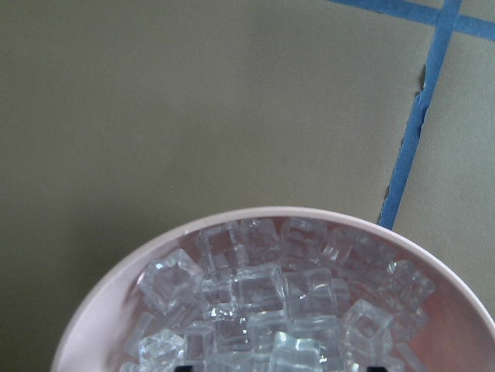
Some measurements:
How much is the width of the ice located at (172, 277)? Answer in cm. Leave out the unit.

3.1

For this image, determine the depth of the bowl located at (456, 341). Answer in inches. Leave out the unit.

6.7

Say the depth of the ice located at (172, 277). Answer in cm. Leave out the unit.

18.6

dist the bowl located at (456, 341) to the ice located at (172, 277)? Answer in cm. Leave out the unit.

14.3

